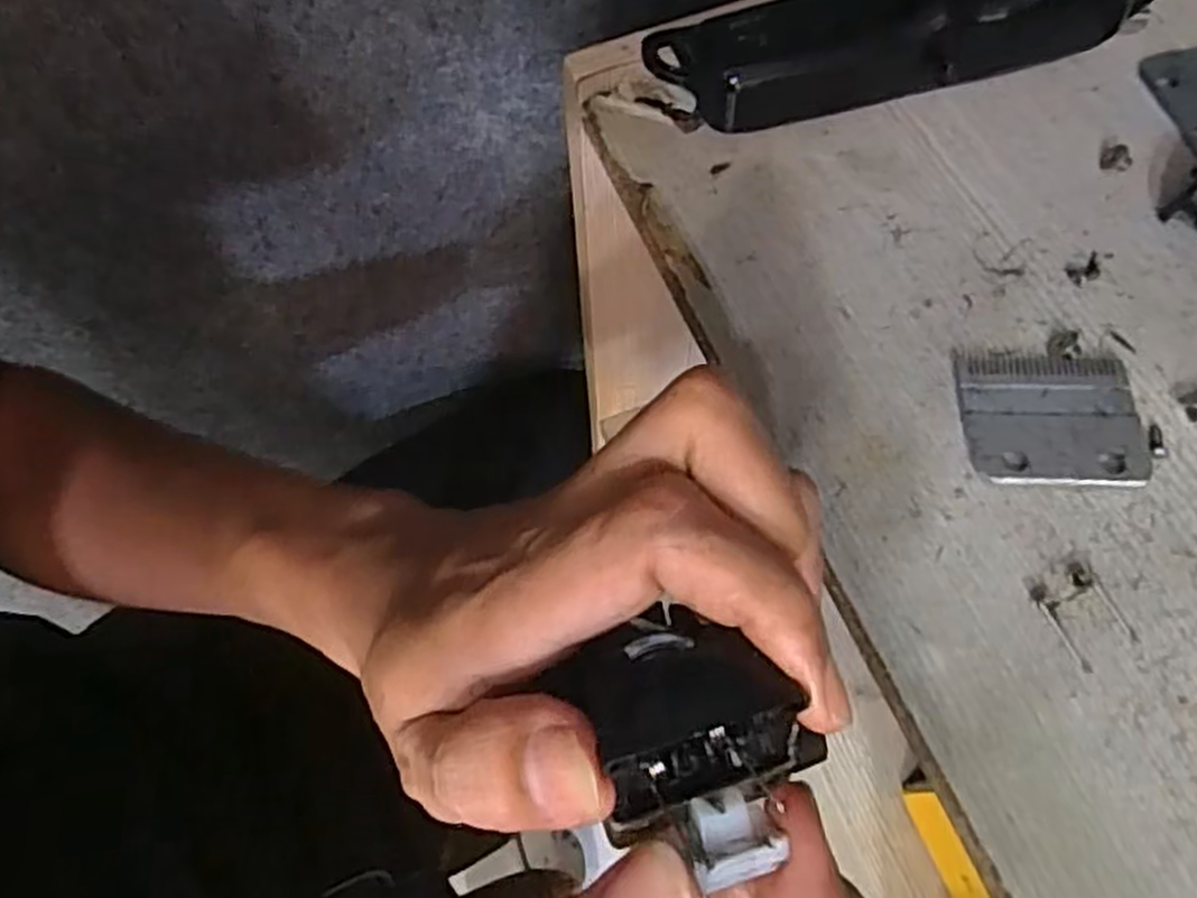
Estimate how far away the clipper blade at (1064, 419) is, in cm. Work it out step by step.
Edge pixels: (959, 417), (1143, 422)
True span ≈ 5.1 cm
Apparent span = √((1143 − 959)² + (422 − 417)²) = 184 px
Focal length ≈ 850 px
Depth = focal length × true span / apparent span = 850 × 5.1 / 184 = 23.6 cm
